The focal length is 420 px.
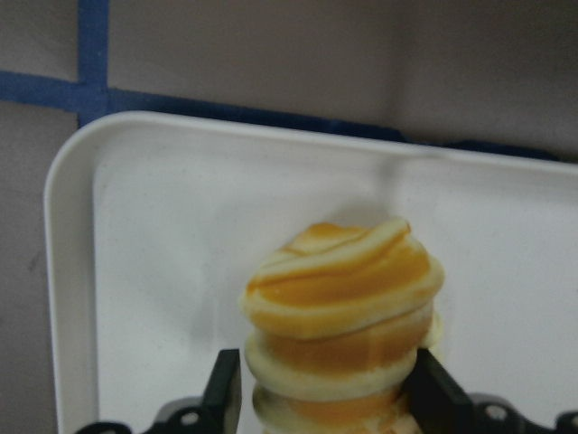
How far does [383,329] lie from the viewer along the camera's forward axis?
4.64 inches

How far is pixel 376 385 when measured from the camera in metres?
0.118

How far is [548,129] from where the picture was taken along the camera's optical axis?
0.139 metres

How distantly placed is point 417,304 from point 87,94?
0.126m

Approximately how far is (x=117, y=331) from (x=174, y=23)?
11.6 centimetres

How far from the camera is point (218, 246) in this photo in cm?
15.4

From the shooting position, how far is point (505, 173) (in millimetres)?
140

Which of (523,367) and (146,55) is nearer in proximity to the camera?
(146,55)

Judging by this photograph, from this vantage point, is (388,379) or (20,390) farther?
(20,390)

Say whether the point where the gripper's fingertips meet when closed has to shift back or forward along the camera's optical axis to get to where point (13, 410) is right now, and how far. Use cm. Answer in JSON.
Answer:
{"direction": "forward", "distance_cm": 2.2}

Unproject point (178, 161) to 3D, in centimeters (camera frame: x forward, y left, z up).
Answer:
(14.5, 3.9, 1.9)

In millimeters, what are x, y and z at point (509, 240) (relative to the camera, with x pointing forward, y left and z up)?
(149, -78, -8)

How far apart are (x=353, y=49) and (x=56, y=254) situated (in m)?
0.122

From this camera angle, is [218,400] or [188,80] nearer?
[218,400]

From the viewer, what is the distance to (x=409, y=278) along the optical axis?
119 mm

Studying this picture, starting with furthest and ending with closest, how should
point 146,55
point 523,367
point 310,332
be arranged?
point 523,367, point 146,55, point 310,332

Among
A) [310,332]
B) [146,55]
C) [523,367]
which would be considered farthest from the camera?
[523,367]

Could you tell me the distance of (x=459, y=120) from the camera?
0.140 meters

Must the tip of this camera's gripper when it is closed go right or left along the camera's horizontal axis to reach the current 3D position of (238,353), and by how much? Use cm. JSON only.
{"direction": "left", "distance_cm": 3.0}

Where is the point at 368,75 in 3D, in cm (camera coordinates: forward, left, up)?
(13.7, -2.5, 4.6)

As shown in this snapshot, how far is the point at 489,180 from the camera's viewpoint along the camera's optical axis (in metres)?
0.142

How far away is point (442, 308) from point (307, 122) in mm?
85

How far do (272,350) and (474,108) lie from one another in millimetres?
101

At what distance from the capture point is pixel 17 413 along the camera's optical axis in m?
0.182

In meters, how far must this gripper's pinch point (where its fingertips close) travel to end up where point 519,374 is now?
0.079

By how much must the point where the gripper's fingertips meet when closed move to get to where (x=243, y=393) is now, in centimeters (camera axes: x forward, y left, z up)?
(0.9, 3.1, -1.3)
